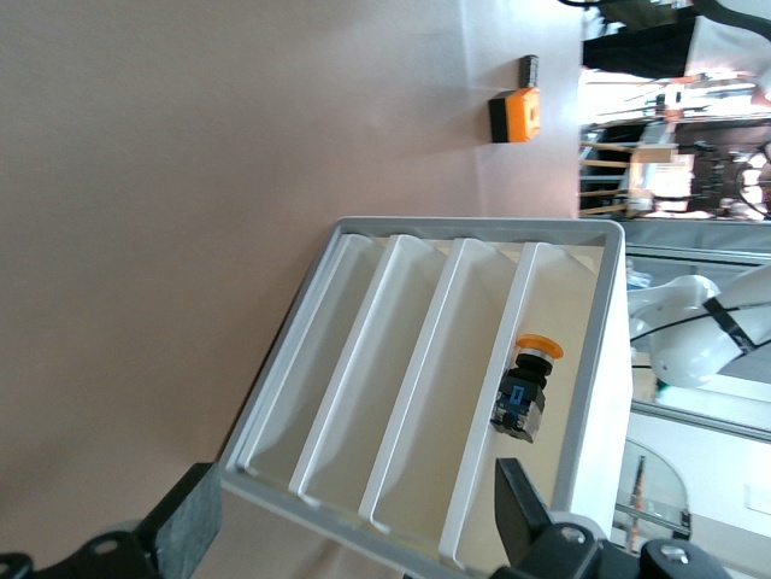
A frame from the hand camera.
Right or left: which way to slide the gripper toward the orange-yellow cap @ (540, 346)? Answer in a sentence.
With the gripper as reference, the orange-yellow cap @ (540, 346) sits to the right.

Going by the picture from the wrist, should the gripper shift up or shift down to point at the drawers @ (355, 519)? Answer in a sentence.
To line up on the drawers @ (355, 519), the camera view shows the gripper should go down.

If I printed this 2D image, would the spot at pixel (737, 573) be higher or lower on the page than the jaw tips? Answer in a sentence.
The spot at pixel (737, 573) is lower in the 2D image.

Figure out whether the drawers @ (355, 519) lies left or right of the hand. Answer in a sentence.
To bring the tool in line with the drawers @ (355, 519), nudge it left.

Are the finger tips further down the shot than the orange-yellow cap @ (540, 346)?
Yes.

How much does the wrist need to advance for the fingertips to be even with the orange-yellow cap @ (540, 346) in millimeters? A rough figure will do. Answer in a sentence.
The axial distance from the jaws to the orange-yellow cap @ (540, 346) is 209mm.

